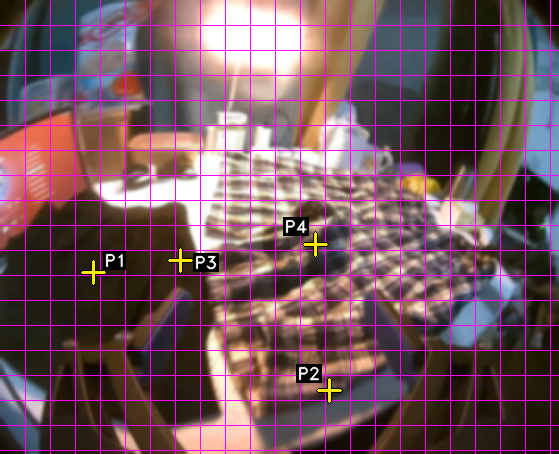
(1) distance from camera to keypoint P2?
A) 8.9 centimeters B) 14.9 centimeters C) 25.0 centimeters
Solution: B
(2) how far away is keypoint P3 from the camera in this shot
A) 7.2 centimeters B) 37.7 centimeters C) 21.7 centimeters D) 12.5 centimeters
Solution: C
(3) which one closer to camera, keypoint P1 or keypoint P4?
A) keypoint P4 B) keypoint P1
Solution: B
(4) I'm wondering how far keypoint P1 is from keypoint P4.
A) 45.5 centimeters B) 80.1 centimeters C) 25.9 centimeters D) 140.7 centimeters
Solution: C
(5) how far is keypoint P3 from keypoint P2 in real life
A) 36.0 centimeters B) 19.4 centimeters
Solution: B
